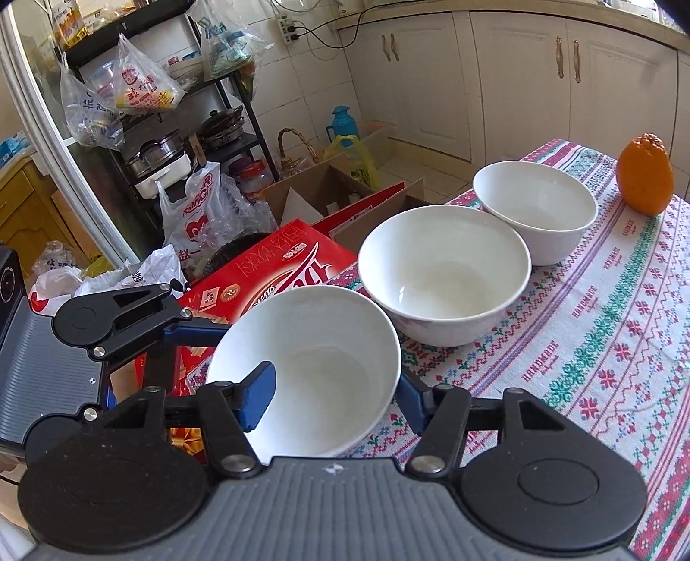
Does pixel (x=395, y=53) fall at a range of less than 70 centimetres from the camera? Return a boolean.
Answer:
false
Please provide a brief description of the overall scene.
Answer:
A black gripper with blue parts is positioned at a white bowl on a table covered with a patterned cloth, with two more white bowls and an orange fruit beyond it. In the background, a cluttered kitchen area contains a dark shelving unit with plastic bags and cookware, cardboard boxes on the floor, and pale cabinets.
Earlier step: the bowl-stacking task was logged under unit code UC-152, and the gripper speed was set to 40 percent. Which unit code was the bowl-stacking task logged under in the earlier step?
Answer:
Unit code UC-152.
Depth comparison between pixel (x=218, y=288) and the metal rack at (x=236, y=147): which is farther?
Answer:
the metal rack at (x=236, y=147)
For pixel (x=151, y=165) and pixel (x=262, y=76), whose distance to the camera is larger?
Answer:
pixel (x=262, y=76)
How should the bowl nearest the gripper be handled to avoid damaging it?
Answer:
Grip the rim gently; avoid knocking other bowls.
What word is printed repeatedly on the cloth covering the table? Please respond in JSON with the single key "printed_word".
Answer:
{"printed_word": "FRIENDS"}
